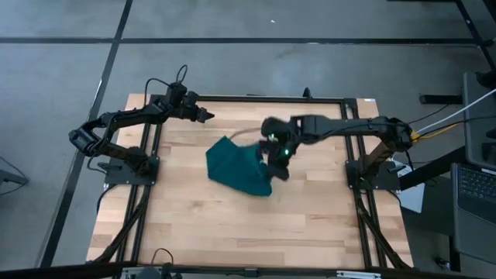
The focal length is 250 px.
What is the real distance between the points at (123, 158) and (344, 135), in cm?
72.1
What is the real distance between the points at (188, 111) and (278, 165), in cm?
43.4
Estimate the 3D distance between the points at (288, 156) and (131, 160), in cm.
56.3
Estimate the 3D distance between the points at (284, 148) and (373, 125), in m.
0.252
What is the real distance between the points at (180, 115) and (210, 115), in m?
0.128
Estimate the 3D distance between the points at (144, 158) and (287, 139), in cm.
54.4
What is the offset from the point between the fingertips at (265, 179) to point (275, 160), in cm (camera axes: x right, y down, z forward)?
2.8, -6.7, -5.1
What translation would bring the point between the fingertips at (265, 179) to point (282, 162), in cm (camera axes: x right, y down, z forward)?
4.9, -6.3, -6.1
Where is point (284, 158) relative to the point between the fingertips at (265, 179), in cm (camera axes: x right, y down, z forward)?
5.3, -7.6, -6.7
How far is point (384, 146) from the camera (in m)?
0.761
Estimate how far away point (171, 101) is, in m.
0.899
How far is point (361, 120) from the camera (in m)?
0.668
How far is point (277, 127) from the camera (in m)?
0.702
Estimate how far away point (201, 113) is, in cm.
92.3
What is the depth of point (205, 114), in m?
0.932
